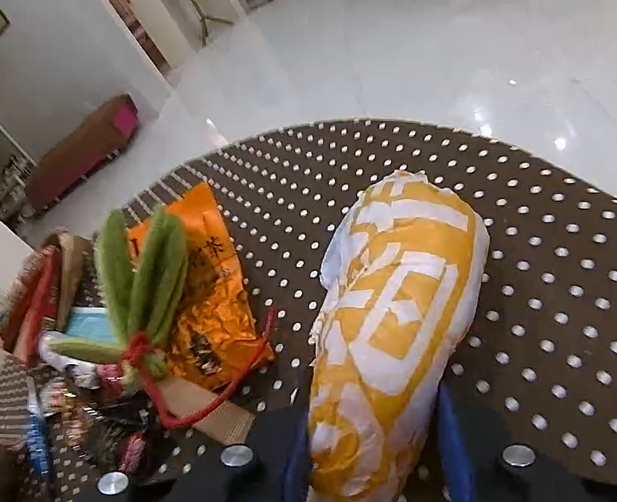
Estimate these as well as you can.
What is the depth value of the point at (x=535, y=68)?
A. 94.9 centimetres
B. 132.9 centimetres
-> B.
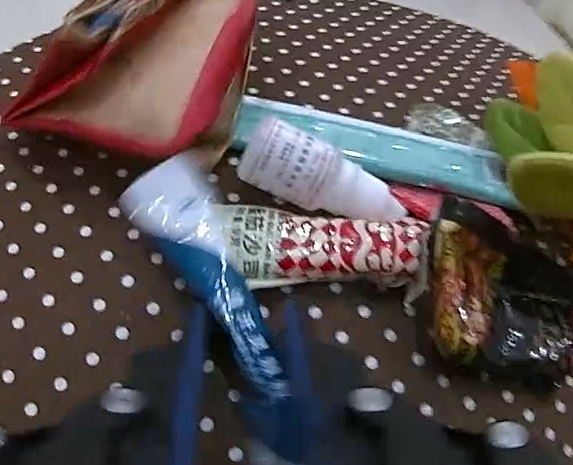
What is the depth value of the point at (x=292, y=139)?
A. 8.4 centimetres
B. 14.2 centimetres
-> B.
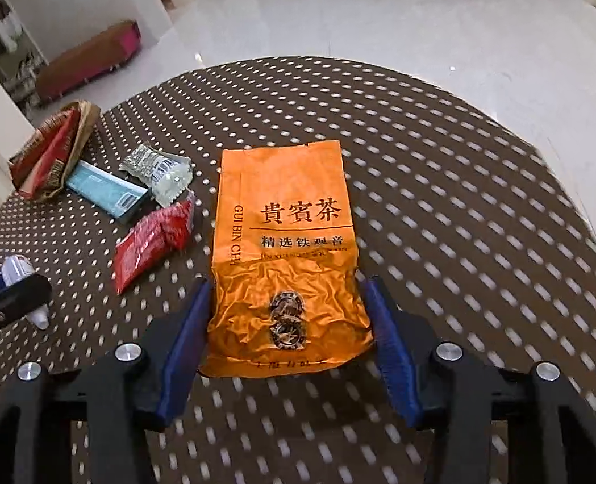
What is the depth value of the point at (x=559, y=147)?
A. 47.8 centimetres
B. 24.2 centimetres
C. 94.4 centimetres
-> C.
